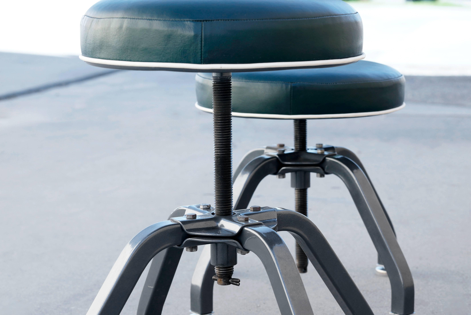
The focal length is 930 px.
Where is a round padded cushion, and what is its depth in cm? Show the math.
Location: (311, 91)
Endpoints: (197, 95), (403, 88)
Size in the image = sqrt((403 - 197)^2 + (95 - 88)^2) = 206 px
Real size: about 32.3 cm
Depth = focal length * real size / size in the image = 930 * 32.3 / 206 = 145.8 cm
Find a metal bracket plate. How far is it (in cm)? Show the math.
Location: (224, 222)
Endpoints: (173, 221), (275, 218)
Size in the image = sqrt((275 - 173)^2 + (221 - 218)^2) = 102 px
Real size: about 13.8 cm
Depth = focal length * real size / size in the image = 930 * 13.8 / 102 = 125.8 cm
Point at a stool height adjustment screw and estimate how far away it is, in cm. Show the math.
Location: (223, 159)
Endpoints: (221, 72), (224, 284)
Size in the image = sqrt((224 - 221)^2 + (284 - 72)^2) = 212 px
Real size: about 28.8 cm
Depth = focal length * real size / size in the image = 930 * 28.8 / 212 = 126.3 cm
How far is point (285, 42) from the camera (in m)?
1.08
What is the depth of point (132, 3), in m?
1.12
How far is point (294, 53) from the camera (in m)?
1.09
